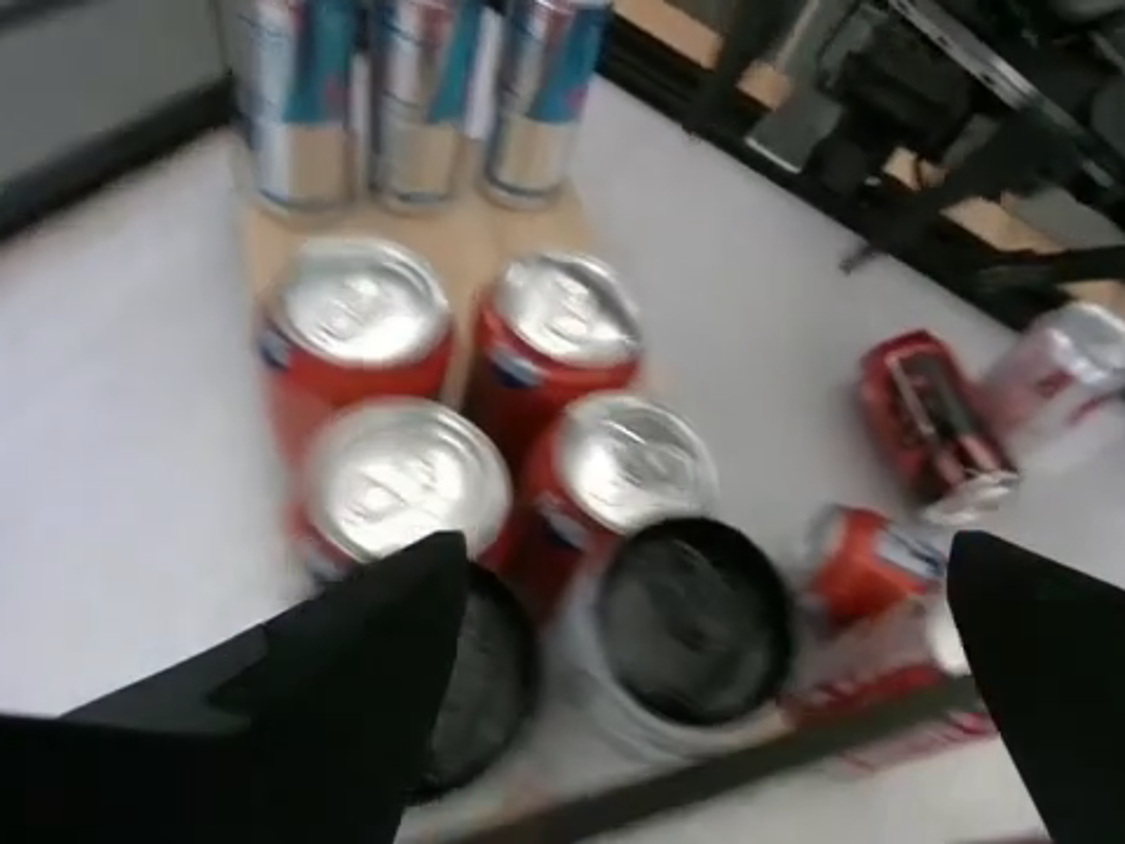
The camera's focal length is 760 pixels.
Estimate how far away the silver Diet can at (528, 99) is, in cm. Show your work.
Physical size: about 4.5 cm
Opposite edges: (498, 95), (582, 107)
Size in pixels = sqrt((582 - 498)^2 + (107 - 95)^2) = 85 px
Depth = focal length * physical size / size in pixels = 760 * 4.5 / 85 = 40.2 cm
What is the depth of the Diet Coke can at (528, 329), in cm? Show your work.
Physical size: about 4.8 cm
Opposite edges: (495, 285), (579, 394)
Size in pixels = sqrt((579 - 495)^2 + (394 - 285)^2) = 138 px
Depth = focal length * physical size / size in pixels = 760 * 4.8 / 138 = 26.4 cm
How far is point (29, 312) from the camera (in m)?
0.376
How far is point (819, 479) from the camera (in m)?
0.485
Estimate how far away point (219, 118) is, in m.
0.482
